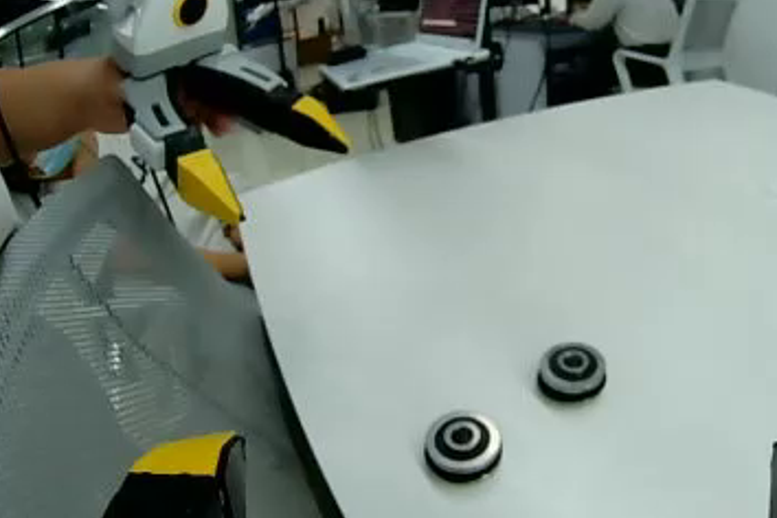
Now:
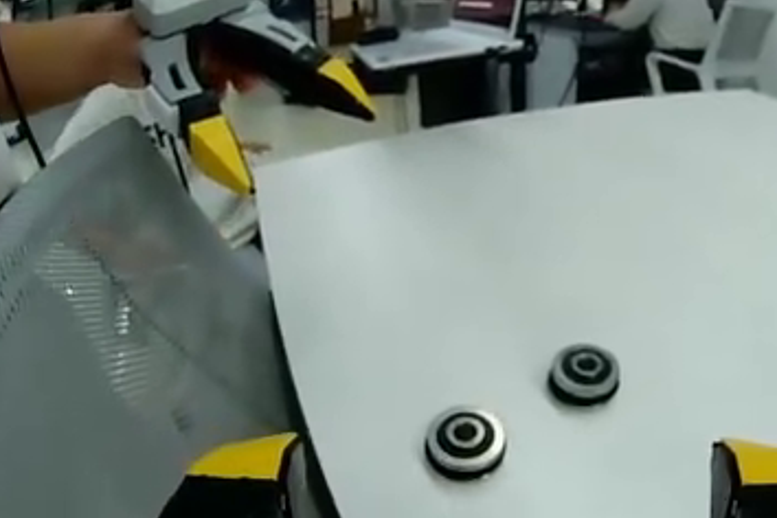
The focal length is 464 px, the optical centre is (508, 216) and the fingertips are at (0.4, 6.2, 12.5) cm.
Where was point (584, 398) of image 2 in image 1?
[573, 394]
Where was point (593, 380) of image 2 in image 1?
[581, 376]
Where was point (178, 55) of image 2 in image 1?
[160, 95]
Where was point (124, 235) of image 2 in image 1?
[118, 271]
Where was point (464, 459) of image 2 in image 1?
[463, 462]
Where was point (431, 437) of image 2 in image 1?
[429, 444]
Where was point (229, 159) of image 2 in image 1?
[217, 188]
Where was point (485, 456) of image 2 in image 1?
[482, 457]
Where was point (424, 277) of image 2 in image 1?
[410, 290]
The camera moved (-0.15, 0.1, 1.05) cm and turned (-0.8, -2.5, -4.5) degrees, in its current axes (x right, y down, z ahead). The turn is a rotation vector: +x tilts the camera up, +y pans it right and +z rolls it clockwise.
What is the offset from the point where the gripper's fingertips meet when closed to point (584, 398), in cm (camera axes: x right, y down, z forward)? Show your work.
Match in image 1: (573, 394)
Lens distortion: small
With the camera's turn undone = (573, 394) rotated by (0.8, 2.5, 4.5) degrees = (579, 393)
Disparity in x = 579 - 584 = -5 px, too small to triangulate
Depth ~ 25.5 cm
Right of the camera ~ 4.5 cm
Down from the camera ~ 10.7 cm
From the fingertips = (right, down, depth) - fingertips = (4.5, 10.7, 25.5) - (0.4, 6.2, 12.5) = (4.1, 4.5, 13.0) cm
Would the fingertips close on that exact spot? no
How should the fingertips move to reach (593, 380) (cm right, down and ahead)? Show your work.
Match in image 1: (581, 376)
Lens distortion: small
With the camera's turn undone = (581, 376) rotated by (0.8, 2.5, 4.5) degrees = (589, 376)
Disparity in x = 589 - 593 = -4 px, too small to triangulate
Depth ~ 26.0 cm
Right of the camera ~ 5.1 cm
Down from the camera ~ 9.7 cm
From the fingertips = (right, down, depth) - fingertips = (5.1, 9.7, 26.0) - (0.4, 6.2, 12.5) = (4.7, 3.5, 13.5) cm
Would the fingertips close on that exact spot? no
